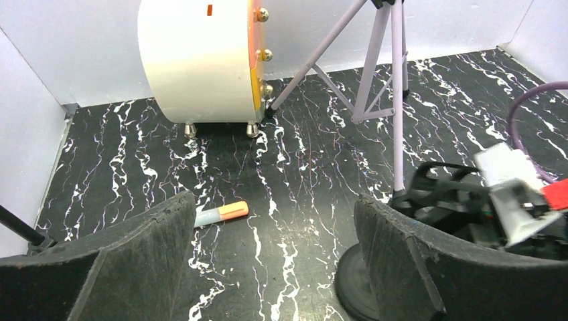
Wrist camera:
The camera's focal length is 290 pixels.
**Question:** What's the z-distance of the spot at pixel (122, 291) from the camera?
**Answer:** I'd say 8.1 centimeters.

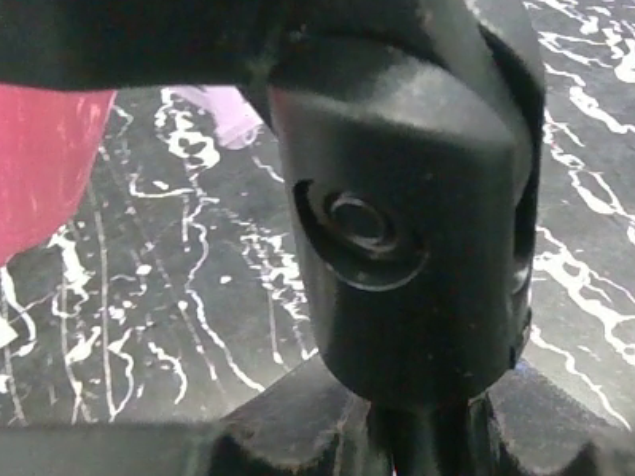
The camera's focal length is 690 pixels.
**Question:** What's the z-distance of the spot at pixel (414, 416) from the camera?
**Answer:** I'd say 8.7 centimeters.

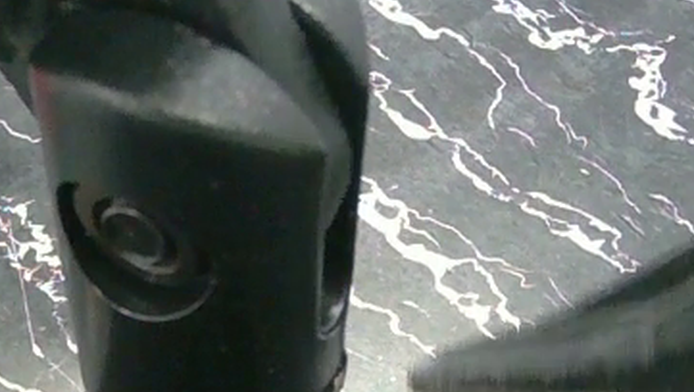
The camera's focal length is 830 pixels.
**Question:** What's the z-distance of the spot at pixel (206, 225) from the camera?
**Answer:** I'd say 6.2 centimeters.

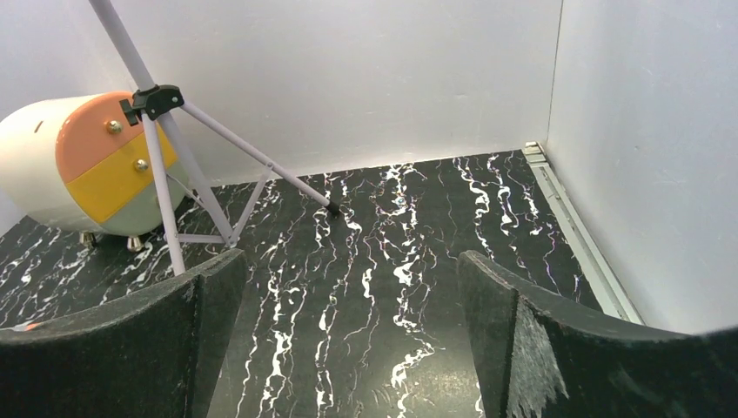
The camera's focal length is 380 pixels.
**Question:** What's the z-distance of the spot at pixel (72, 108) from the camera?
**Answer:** I'd say 56.5 centimeters.

